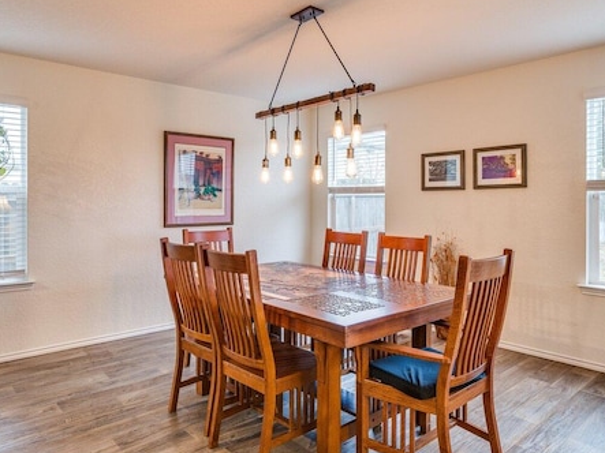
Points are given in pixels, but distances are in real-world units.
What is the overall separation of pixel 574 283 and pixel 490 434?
1883mm

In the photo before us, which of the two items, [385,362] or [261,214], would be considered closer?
[385,362]

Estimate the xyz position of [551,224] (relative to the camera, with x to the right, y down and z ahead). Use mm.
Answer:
(2021, -21, 3545)

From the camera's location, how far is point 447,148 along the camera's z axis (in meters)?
4.22

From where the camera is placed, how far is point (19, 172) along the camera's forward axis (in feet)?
12.1

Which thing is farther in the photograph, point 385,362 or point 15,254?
point 15,254

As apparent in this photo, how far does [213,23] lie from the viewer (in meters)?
2.87

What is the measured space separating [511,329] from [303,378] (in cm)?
245

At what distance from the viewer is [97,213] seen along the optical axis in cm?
407

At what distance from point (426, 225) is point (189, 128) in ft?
8.55

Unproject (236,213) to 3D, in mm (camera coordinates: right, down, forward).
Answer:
(-724, -153, 4996)

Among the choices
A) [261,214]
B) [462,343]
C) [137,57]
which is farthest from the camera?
[261,214]

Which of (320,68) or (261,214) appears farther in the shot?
(261,214)

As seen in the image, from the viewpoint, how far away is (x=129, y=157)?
13.8 feet

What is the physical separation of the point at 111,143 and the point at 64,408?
2269 mm

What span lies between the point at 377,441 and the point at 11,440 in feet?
6.41

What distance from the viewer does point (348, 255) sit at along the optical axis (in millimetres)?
3561

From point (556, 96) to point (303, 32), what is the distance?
2.09 m

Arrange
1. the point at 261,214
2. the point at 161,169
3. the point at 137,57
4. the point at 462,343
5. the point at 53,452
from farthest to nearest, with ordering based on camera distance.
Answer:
the point at 261,214 → the point at 161,169 → the point at 137,57 → the point at 53,452 → the point at 462,343

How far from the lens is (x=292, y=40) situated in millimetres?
3136

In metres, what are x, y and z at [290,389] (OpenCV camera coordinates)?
(-0.06, 0.79, 2.21)

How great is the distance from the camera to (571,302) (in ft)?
11.3

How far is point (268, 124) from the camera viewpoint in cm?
509
